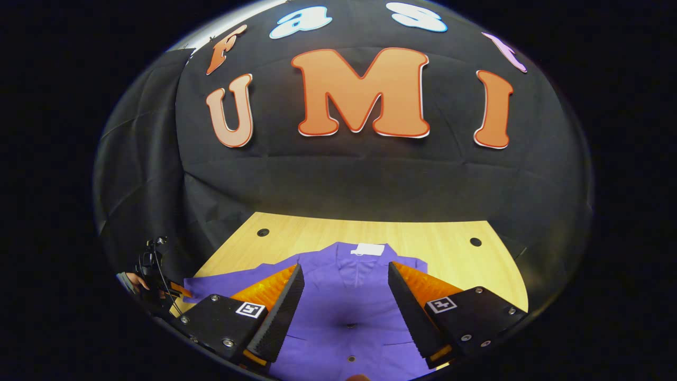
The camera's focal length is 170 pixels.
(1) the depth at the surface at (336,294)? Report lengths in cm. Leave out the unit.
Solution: 36.6
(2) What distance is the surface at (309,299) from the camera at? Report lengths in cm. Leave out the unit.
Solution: 34.8
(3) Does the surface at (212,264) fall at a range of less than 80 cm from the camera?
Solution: yes
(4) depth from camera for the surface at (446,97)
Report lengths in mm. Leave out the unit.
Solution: 303
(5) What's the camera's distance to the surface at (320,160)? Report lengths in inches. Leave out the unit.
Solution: 20.5
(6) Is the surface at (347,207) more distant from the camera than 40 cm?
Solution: yes
